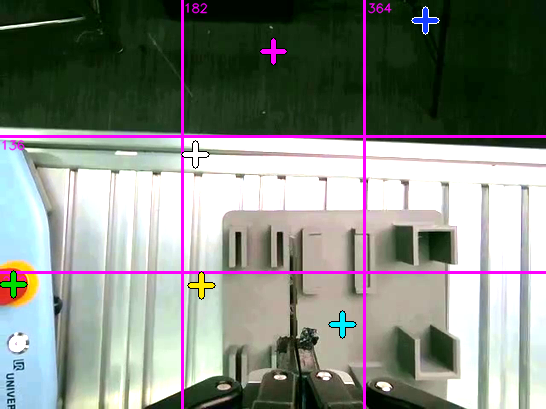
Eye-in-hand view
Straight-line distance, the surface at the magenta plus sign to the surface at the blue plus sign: 19 inches.
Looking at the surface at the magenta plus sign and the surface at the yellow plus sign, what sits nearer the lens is the surface at the yellow plus sign.
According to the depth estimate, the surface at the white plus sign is 13 inches from the camera.
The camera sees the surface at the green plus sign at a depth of 10 inches.
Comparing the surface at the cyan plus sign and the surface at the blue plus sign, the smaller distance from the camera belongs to the surface at the cyan plus sign.
